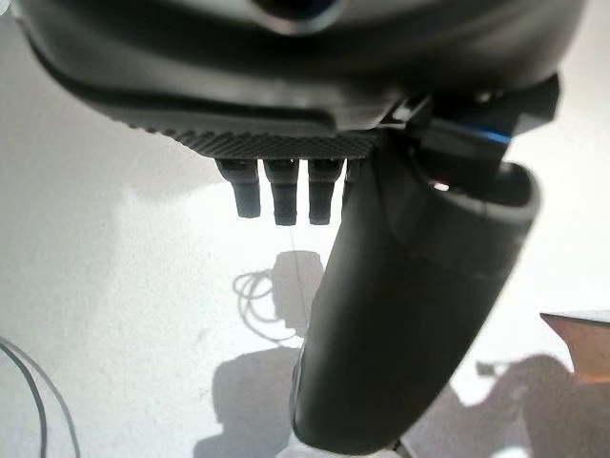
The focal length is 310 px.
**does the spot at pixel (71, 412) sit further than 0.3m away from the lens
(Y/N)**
Y

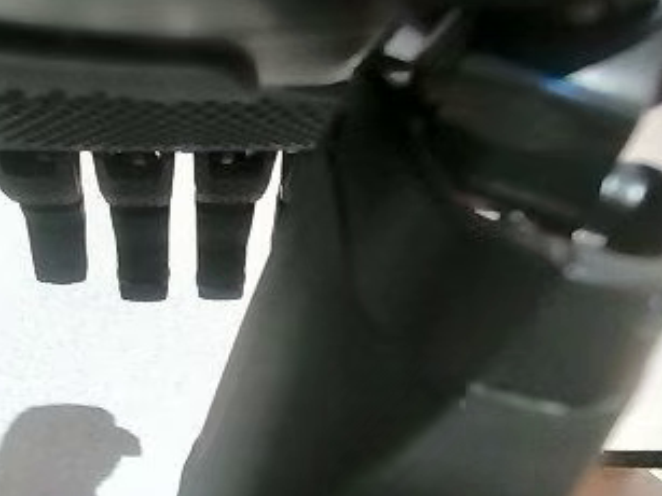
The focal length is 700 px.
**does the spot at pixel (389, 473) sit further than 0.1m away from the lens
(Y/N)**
N

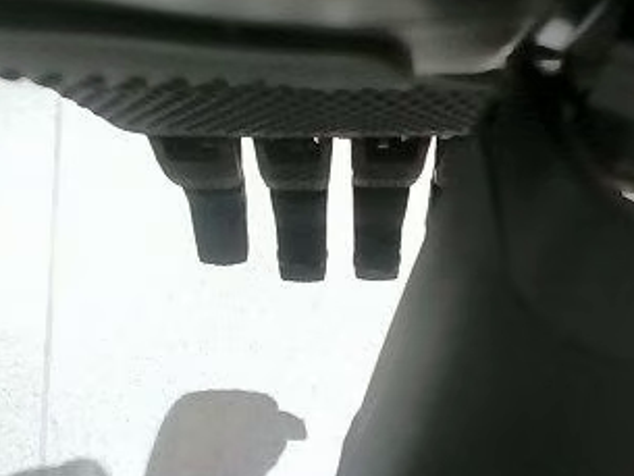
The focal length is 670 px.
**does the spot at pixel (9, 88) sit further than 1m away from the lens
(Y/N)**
N

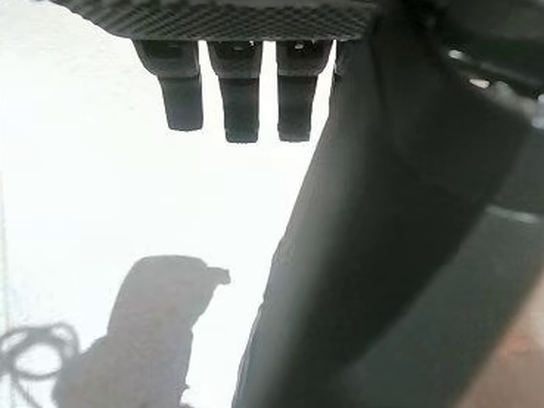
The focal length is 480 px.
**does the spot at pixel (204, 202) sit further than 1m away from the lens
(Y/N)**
N

